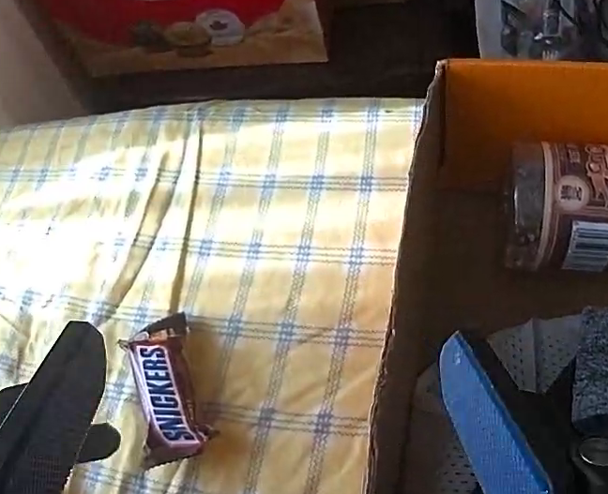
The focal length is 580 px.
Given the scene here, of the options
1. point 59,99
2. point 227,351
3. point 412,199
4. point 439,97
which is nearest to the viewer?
point 412,199

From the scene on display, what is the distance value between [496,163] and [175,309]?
0.193 metres

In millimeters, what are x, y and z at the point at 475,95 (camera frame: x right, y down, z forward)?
(81, -70, 257)

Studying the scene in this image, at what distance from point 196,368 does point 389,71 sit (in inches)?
17.25

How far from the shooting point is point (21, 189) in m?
0.389

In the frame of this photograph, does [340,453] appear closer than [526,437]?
No

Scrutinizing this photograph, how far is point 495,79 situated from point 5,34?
17.91 inches

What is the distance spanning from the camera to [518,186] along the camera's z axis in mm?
244

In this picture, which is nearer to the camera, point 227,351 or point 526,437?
point 526,437

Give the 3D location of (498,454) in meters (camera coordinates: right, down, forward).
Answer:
(0.033, 0.036, 0.090)

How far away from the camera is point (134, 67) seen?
0.669 metres

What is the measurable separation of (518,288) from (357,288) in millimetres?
85

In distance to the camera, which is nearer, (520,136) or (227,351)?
(520,136)

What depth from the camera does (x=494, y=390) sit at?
0.315ft

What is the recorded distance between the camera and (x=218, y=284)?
0.323 meters

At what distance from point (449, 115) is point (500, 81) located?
3.3cm

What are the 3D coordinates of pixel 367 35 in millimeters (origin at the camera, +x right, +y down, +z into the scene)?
(77, -249, 649)

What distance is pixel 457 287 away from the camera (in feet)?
0.959

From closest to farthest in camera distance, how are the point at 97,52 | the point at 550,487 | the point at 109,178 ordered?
the point at 550,487 → the point at 109,178 → the point at 97,52

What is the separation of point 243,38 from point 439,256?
0.420m

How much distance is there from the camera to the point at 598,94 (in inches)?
9.48

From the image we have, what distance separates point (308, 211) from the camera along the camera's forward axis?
13.22 inches

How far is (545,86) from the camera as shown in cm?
24.4
